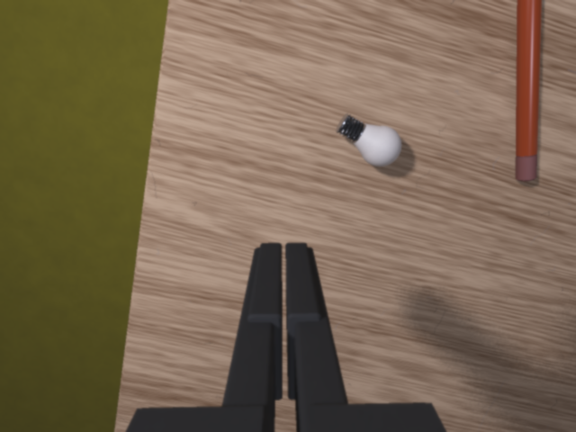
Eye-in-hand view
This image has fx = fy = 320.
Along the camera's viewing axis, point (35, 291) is 42.1 inches out.
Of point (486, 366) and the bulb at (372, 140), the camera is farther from point (486, 366).
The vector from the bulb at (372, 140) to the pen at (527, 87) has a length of 3.5 inches.
